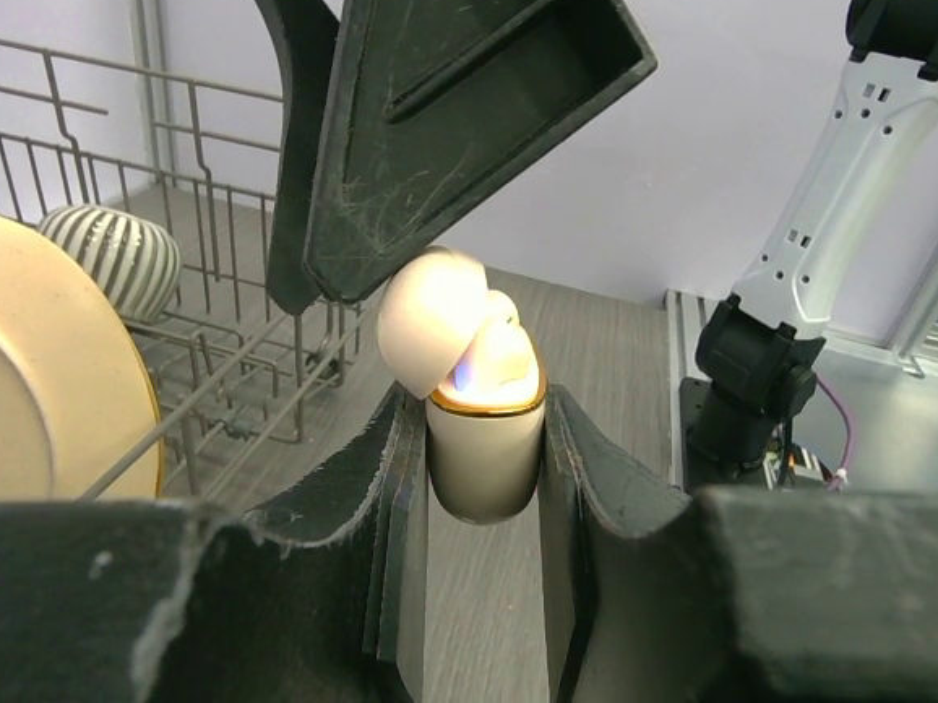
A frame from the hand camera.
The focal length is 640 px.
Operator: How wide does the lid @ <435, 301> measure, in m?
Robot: Around 0.018 m across.
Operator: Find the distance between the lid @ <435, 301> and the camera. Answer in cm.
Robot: Roughly 11.3 cm.
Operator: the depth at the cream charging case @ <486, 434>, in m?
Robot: Somewhere near 0.112 m.
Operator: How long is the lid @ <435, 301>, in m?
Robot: Around 0.027 m long.
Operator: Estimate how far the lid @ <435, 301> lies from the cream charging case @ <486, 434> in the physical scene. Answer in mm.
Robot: Approximately 25 mm.
